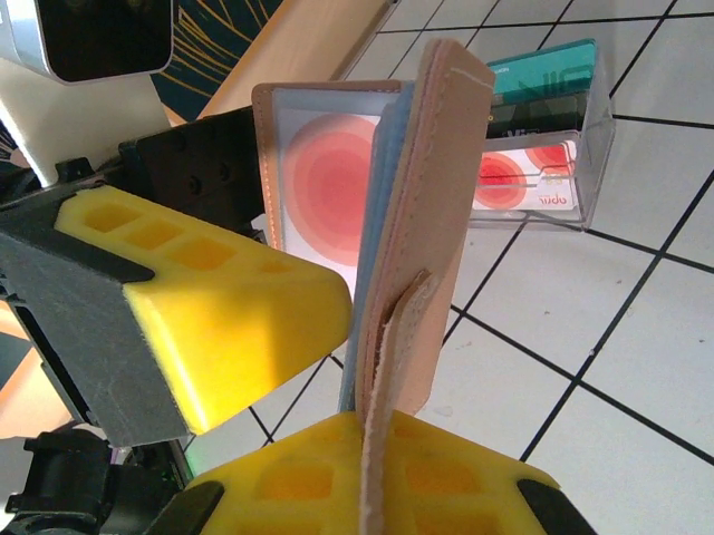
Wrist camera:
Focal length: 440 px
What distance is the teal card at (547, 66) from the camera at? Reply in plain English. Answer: Seen from the camera, the teal card at (547, 66) lies at a depth of 32.6 centimeters.
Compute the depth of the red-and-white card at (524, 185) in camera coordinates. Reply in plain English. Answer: Judging by eye, the red-and-white card at (524, 185) is 33.5 centimeters from the camera.
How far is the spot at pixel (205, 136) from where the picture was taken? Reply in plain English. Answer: The spot at pixel (205, 136) lies at roughly 15.2 centimeters from the camera.
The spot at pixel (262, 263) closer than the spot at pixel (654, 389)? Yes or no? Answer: Yes
